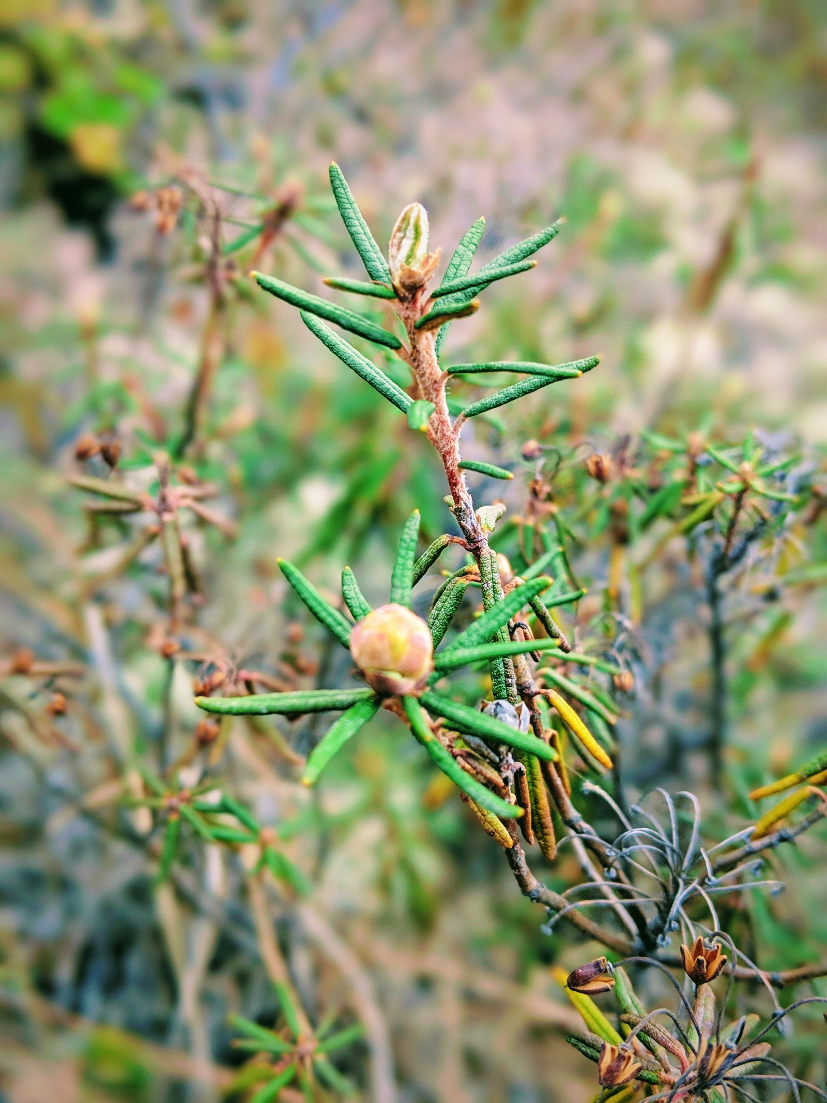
- Measure how far the point at 616,918 and the narrow green leaf at 286,703 are from each other.
- 8cm.
- Is the point at 626,909 more remote from the camera than the point at 403,259?
- Yes.
- Give me the range from the camera to the narrow green leaf at 286,703.
- 12cm.
- Depth reading at the point at 387,670?
- 12cm.
- What depth would a depth sensor at the camera report for the point at 616,918?
- 16cm.
- Quick check: how far is the point at 626,909 from the point at 387,670?
- 7cm.
